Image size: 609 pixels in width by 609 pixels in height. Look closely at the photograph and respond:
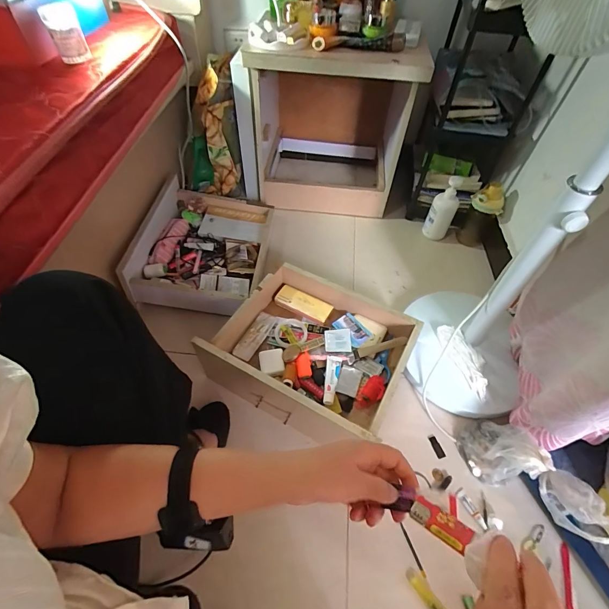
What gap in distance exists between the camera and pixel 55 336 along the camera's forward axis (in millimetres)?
404

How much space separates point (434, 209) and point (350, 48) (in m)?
0.482

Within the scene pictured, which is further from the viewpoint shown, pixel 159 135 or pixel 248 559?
pixel 159 135

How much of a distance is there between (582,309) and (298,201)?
823mm

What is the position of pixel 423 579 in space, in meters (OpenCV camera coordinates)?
(0.202, 0.467, 0.582)

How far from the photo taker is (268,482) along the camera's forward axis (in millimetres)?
324

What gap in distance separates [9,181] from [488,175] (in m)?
1.147

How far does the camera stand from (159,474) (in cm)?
33.0

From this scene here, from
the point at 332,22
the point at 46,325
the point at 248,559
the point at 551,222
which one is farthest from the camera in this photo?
the point at 332,22

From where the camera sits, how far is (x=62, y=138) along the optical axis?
0.558m

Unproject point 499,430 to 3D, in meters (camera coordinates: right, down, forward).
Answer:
(0.393, 0.253, 0.691)

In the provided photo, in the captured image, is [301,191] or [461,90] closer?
[461,90]

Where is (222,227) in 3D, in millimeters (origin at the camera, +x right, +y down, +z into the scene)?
(-251, -236, 1045)

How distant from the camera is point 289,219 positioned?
3.834ft

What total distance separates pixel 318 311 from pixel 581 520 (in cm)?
60.2

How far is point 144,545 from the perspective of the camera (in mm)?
564

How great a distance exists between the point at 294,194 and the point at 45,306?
855mm

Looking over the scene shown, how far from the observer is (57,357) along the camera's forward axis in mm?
411

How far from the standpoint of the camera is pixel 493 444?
67.8cm

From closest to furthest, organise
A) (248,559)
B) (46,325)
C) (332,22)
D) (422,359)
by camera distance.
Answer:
(46,325) → (248,559) → (422,359) → (332,22)

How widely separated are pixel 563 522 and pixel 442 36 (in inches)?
47.98

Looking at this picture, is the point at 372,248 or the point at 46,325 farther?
the point at 372,248

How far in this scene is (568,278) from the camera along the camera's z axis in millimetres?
596
